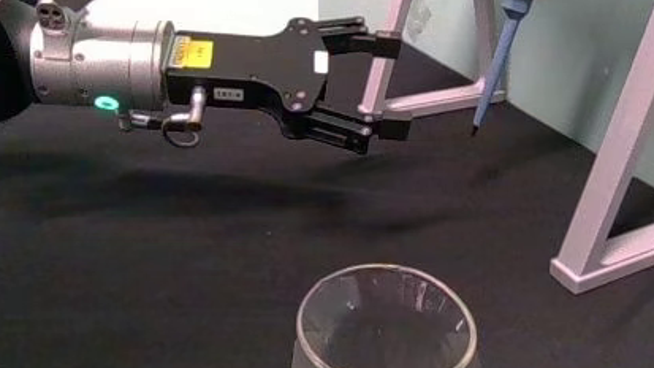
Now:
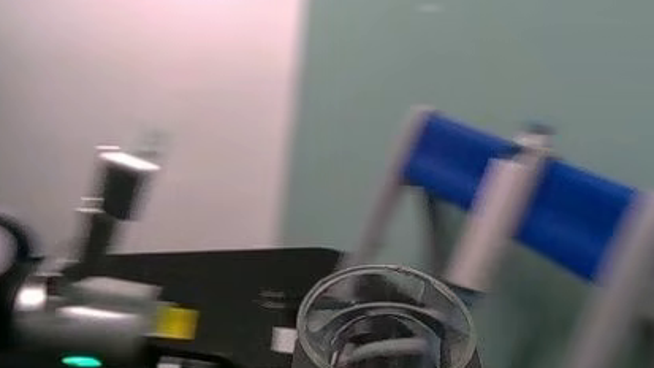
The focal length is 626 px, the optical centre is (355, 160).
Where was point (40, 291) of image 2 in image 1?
[40, 26]
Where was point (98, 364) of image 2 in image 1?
[121, 104]
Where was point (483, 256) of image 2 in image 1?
out of view
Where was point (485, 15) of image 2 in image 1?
out of view
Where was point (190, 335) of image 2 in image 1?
[214, 64]
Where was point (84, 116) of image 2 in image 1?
out of view
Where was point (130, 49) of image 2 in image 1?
out of view
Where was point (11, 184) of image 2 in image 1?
hidden
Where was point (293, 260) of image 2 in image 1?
hidden
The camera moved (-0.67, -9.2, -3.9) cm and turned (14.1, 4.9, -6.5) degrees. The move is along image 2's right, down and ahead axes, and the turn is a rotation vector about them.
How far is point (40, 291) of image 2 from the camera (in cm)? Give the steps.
Match in image 1: (40, 26)
Lens distortion: small
Without the rotation = (40, 26) rotated by (-14.1, -4.9, 6.5) degrees = (-11, 141)
Disparity in y = 141 − 291 = -150 px
Pixels from centre = 141 − 160 = -19 px
Depth = (focal length × move down − pixels from centre × move ahead) ÷ disparity = (626 × (-9.2) − (-19) × (-3.9)) ÷ (-150) = (-5759.2 − 74.1) ÷ (-150) = -5833.3 ÷ (-150) = 38.9 cm
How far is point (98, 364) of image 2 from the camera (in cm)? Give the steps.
Match in image 1: (121, 104)
Lens distortion: small
Without the rotation = (121, 104) rotated by (-14.1, -4.9, 6.5) degrees = (56, 229)
Disparity in y = 229 − 364 = -135 px
Pixels from centre = 229 − 160 = 69 px
Depth = (focal length × move down − pixels from centre × move ahead) ÷ disparity = (626 × (-9.2) − 69 × (-3.9)) ÷ (-135) = (-5759.2 − (-269.1)) ÷ (-135) = -5490.1 ÷ (-135) = 40.7 cm
